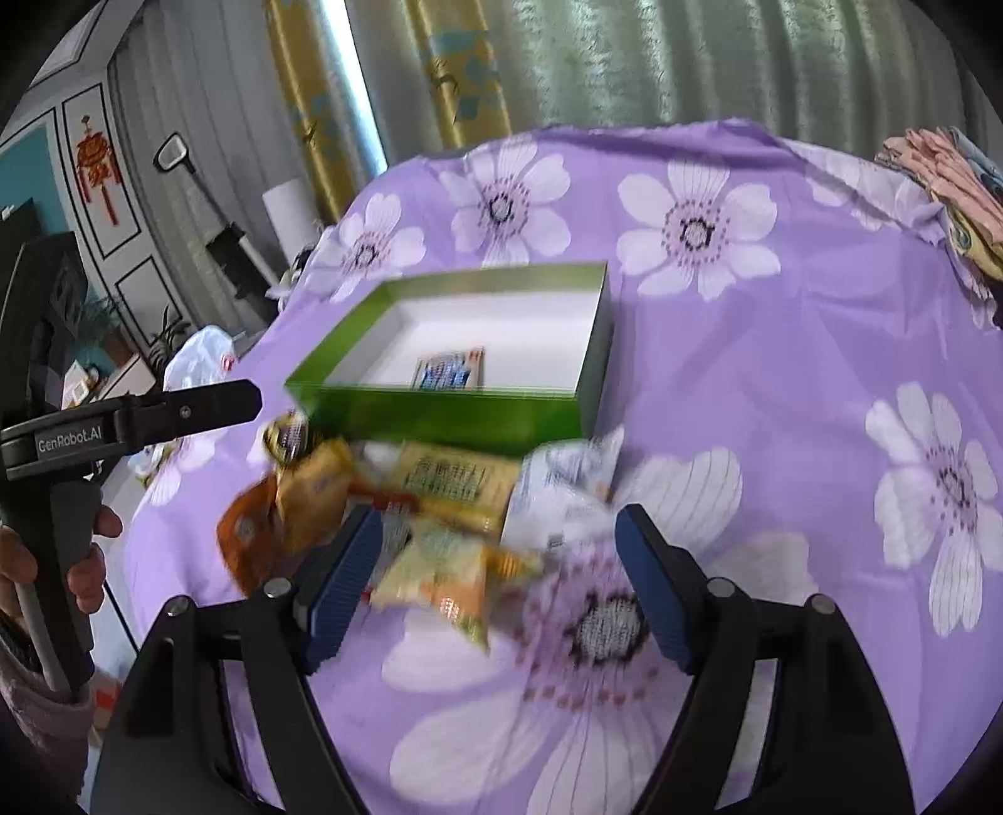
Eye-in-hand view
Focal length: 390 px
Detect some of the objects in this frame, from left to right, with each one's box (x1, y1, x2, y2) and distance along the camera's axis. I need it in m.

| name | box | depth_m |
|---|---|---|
| white plastic bag | [128, 325, 236, 484] | 0.708 |
| orange snack packet | [216, 474, 281, 596] | 0.203 |
| yellow snack packet | [276, 439, 354, 555] | 0.266 |
| green open box | [286, 263, 612, 456] | 0.401 |
| white plastic packet | [352, 441, 402, 483] | 0.319 |
| yellow snack packet | [370, 517, 542, 651] | 0.182 |
| yellow snack packet | [384, 442, 520, 542] | 0.252 |
| white plastic packet | [500, 426, 624, 551] | 0.201 |

